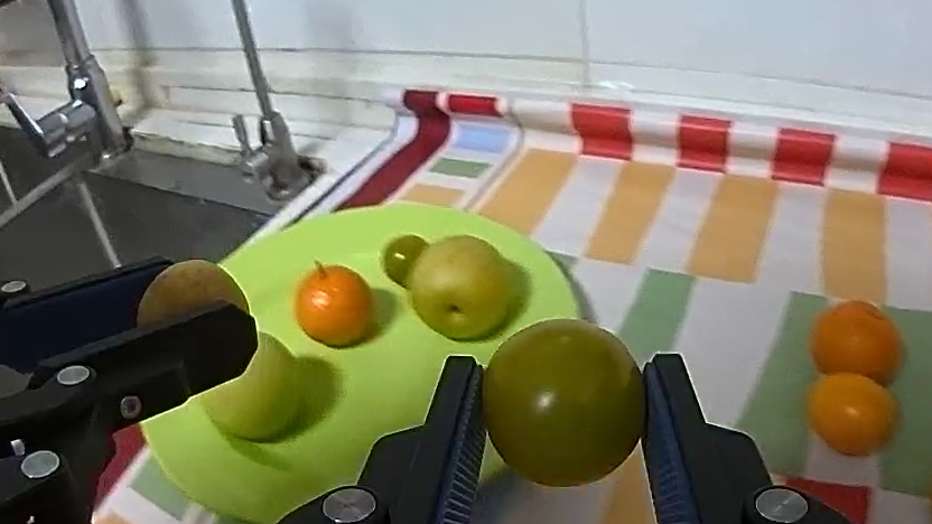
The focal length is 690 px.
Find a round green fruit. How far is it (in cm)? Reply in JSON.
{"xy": [561, 386], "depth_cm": 10.8}
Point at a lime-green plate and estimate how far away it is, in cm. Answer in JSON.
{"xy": [362, 391], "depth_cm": 30.1}
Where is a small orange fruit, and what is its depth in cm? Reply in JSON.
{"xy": [854, 411], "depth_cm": 24.8}
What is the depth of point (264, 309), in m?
0.351
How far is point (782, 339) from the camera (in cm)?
31.8
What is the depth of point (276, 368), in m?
0.271
